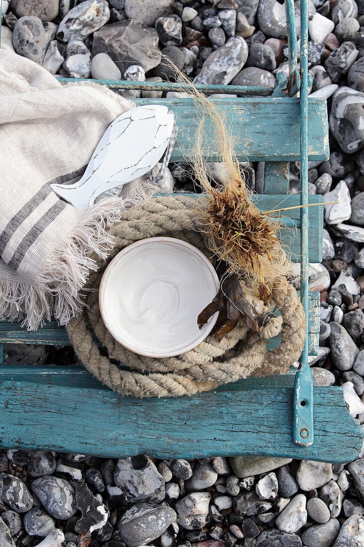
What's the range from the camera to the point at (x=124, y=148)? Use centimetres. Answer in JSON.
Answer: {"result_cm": 58.8}
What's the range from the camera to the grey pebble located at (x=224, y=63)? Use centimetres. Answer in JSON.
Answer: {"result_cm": 77.9}
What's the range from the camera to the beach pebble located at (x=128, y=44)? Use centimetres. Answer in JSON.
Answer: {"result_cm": 76.7}
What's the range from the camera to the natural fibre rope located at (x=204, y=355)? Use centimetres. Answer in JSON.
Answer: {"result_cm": 56.2}
